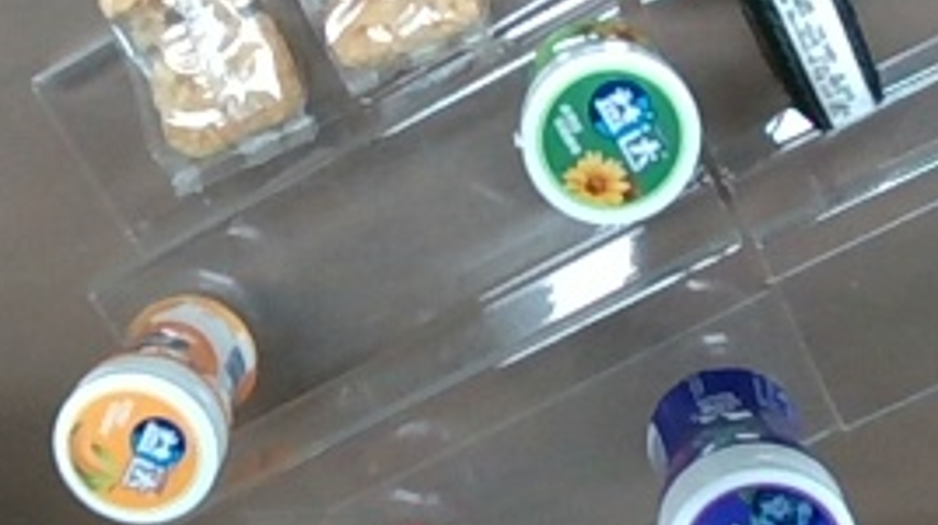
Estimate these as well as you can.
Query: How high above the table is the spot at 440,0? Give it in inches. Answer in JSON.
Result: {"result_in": 2.0}
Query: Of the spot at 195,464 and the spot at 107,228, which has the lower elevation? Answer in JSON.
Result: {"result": "spot at 107,228"}
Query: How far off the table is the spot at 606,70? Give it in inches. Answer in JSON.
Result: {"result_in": 6.7}
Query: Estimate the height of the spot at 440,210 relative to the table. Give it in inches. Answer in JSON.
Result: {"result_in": 0.0}
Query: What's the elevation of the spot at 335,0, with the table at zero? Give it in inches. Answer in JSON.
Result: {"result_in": 1.6}
